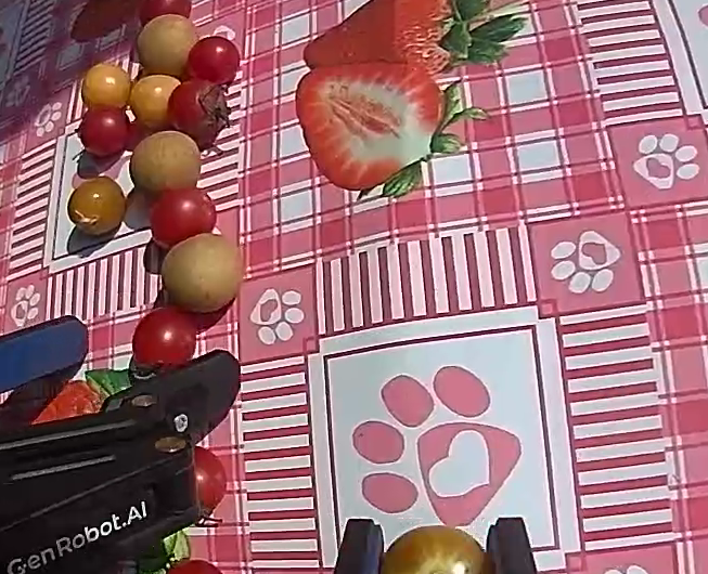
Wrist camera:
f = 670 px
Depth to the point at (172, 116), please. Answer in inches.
It's 9.5 in away.
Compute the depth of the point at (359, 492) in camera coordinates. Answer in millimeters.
About 191 mm from the camera.
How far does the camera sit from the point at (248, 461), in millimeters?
Roughly 210 mm.
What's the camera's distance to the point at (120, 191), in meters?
The point at (120, 191) sits about 0.252 m away.
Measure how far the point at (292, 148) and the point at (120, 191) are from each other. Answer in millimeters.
I get 72 mm.
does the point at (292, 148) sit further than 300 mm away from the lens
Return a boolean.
False
